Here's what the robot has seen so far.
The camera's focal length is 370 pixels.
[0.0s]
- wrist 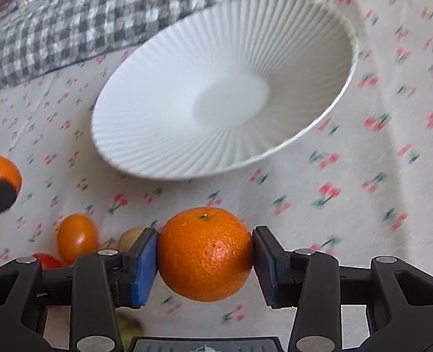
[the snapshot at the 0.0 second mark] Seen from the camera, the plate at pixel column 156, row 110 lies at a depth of 31.1 cm.
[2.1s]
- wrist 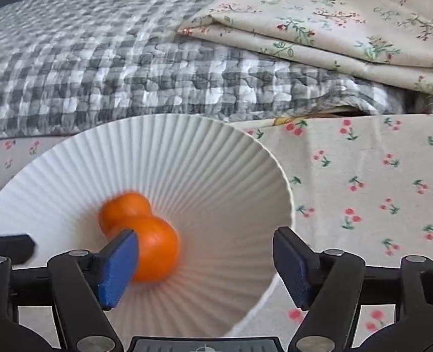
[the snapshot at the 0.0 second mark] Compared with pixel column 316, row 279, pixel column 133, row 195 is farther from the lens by 19.6 cm.
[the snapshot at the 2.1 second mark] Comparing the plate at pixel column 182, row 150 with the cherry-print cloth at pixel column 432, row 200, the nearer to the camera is the cherry-print cloth.
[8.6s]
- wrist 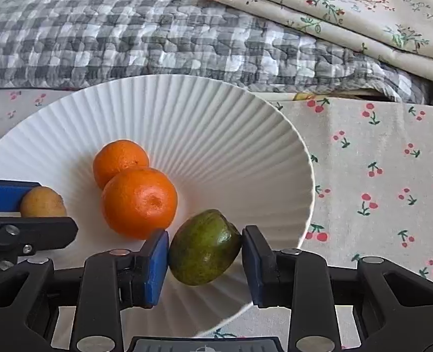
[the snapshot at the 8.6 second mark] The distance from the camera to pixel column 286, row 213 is 18.7 cm.
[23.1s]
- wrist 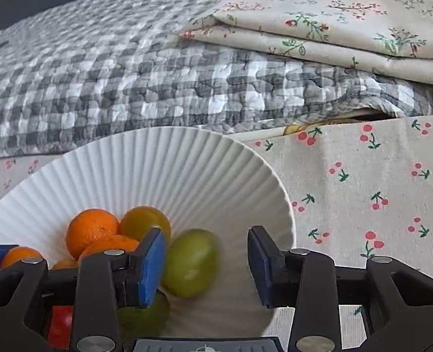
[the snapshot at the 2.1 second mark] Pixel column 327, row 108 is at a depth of 29.7 cm.
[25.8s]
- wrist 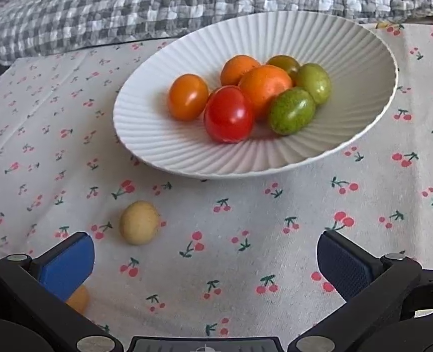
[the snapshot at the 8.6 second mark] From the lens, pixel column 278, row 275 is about 10.0 cm away.
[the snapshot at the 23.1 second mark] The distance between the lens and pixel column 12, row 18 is 83.6 cm.
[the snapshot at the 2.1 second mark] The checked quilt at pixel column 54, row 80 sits 37.4 cm from the camera.
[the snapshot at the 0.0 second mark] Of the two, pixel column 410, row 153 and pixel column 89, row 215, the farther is pixel column 89, row 215.
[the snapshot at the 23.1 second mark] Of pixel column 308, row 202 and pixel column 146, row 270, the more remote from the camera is pixel column 308, row 202.
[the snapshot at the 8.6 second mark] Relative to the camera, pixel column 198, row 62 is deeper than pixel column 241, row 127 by 7.4 cm.
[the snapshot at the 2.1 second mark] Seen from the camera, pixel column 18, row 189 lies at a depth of 26.1 cm.
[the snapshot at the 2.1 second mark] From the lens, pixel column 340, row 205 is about 25.2 cm away.
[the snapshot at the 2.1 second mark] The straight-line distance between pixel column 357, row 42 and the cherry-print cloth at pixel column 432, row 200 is 17.1 cm.
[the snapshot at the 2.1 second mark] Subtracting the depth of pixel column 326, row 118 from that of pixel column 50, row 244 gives -4.8 cm.
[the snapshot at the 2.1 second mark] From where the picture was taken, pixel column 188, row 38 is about 38.0 cm away.
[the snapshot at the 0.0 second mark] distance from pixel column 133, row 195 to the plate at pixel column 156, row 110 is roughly 7.8 cm
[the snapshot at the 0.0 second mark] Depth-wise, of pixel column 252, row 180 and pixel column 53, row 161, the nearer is pixel column 252, row 180.
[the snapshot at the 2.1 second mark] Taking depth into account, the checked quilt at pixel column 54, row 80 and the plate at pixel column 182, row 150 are 19.8 cm apart.
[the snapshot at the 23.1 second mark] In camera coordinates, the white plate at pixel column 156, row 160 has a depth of 25.5 cm.
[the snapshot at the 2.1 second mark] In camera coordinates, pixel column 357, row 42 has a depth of 32.1 cm.
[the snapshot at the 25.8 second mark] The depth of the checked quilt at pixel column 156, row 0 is 43.9 cm.
